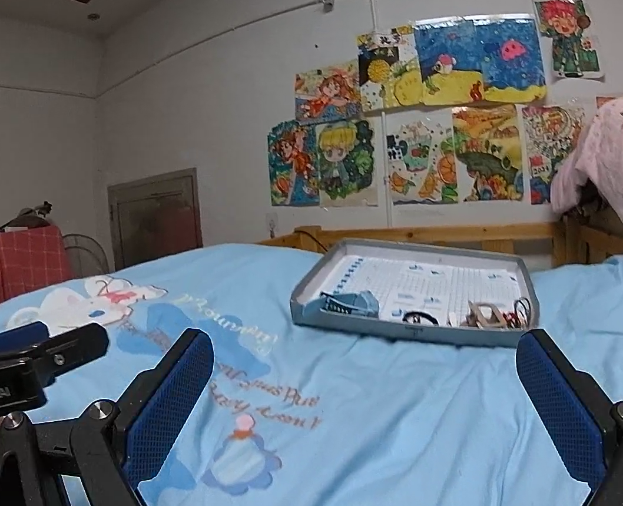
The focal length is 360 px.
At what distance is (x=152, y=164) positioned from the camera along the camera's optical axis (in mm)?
2012

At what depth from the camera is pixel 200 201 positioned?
1.861 metres

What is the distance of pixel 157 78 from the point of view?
1.913m

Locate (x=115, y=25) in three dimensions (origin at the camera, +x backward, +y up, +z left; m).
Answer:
(-2.043, 1.643, 1.561)

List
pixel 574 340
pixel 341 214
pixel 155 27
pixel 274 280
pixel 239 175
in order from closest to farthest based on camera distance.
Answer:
pixel 574 340
pixel 274 280
pixel 341 214
pixel 239 175
pixel 155 27

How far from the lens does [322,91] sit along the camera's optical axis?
4.770 feet

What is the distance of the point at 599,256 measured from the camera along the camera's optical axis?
32.34 inches

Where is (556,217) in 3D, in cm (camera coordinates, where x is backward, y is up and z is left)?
(-111.2, 12.0, -89.7)

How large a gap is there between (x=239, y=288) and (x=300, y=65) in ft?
4.143

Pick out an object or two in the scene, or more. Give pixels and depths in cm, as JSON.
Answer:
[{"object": "wooden bed rail", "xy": [441, 234], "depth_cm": 129.0}]

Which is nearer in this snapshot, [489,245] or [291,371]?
[291,371]

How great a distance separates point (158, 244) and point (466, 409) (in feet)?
6.897

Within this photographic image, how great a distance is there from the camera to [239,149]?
169.2 centimetres

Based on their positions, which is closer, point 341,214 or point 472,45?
point 472,45

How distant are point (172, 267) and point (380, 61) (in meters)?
1.157

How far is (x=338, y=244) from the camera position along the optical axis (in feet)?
2.324

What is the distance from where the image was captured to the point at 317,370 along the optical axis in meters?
0.414

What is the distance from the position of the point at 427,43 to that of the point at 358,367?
4.318ft
